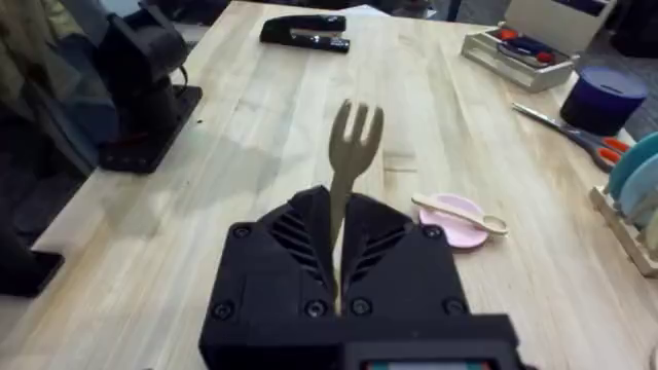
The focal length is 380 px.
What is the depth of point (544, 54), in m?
0.691
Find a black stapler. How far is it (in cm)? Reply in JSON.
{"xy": [300, 31], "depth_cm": 74.6}
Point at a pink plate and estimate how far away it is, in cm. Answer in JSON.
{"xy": [467, 236], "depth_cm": 41.6}
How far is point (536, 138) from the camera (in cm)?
58.1
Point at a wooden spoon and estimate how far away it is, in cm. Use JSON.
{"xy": [489, 222], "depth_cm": 43.7}
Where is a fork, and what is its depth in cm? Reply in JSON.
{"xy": [353, 150], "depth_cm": 19.6}
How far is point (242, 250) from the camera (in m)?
0.145
